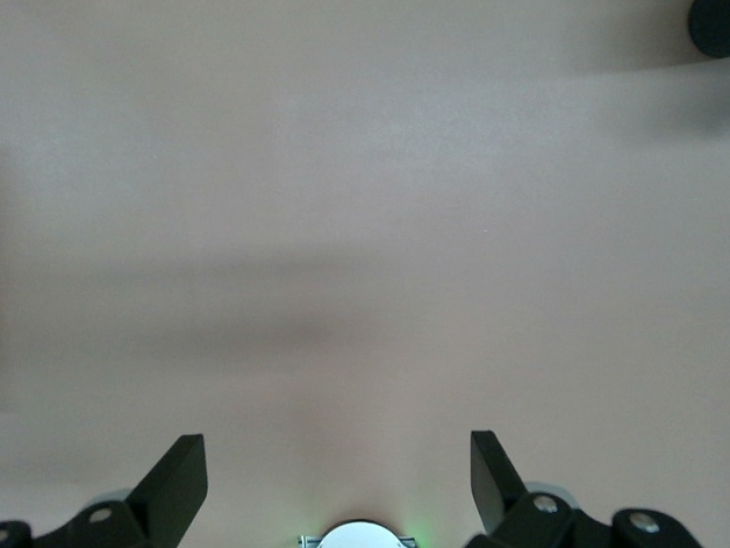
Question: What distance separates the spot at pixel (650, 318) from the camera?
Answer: That's 64.0cm.

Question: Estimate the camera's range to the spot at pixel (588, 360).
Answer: About 65.5cm.

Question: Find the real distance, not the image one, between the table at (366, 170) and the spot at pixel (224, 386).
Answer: Best guess: 38.1cm.

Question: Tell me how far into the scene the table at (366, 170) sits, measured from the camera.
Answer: Its depth is about 60.6cm.

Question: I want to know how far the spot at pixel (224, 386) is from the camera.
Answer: The camera is 67.5cm from the spot at pixel (224, 386).

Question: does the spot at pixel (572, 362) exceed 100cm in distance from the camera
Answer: No

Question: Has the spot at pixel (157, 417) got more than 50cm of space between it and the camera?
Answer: Yes

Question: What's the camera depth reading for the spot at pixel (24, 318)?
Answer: 65.8cm from the camera.

